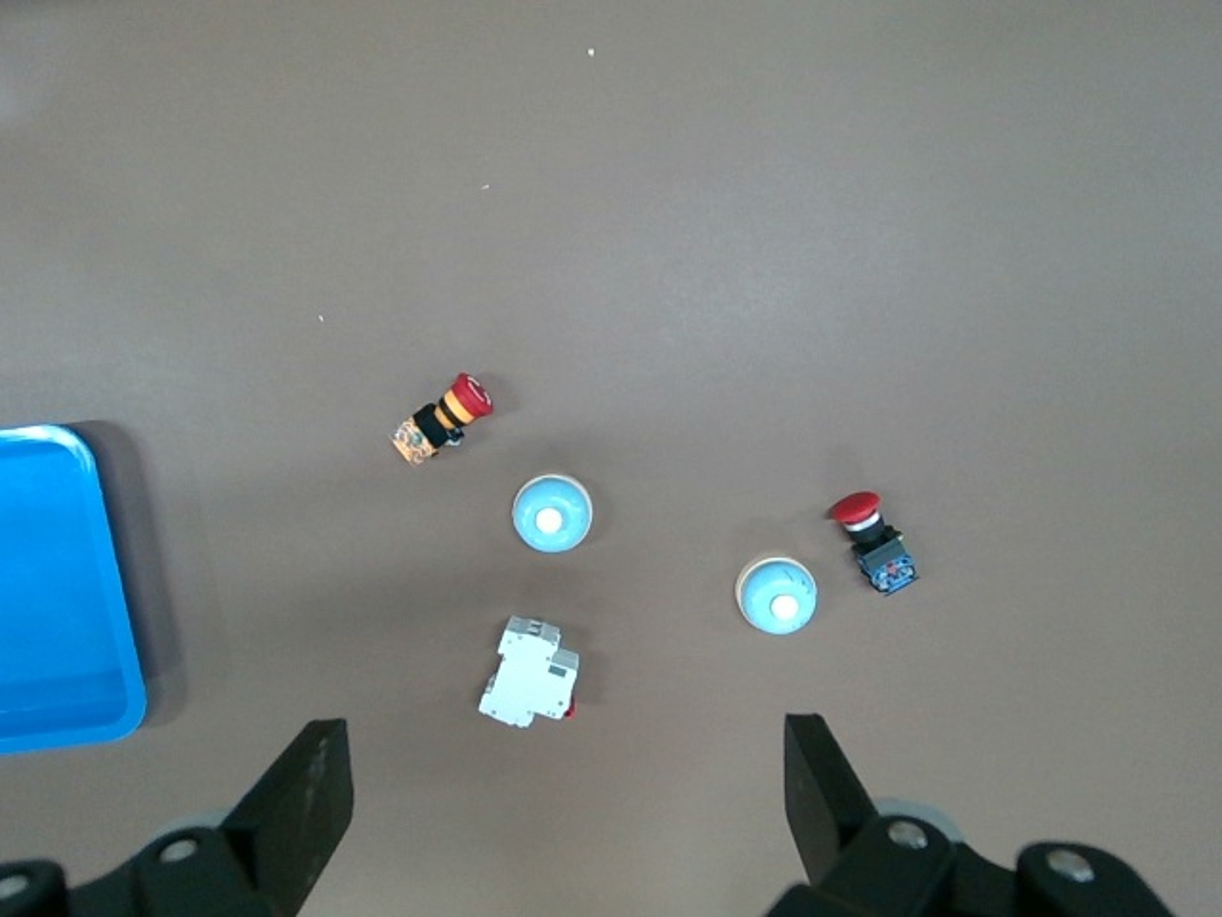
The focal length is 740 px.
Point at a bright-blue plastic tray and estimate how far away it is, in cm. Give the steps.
Position in the image: (69, 667)
Endpoints: (73, 434), (73, 744)
Size in the image = 744 - 434 = 310 px
Physical size ≈ 25.7 cm
Depth = focal length × physical size / size in the image = 740 × 25.7 / 310 = 61.3 cm
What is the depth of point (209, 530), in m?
0.609
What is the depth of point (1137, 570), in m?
0.607
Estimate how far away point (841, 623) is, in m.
0.616
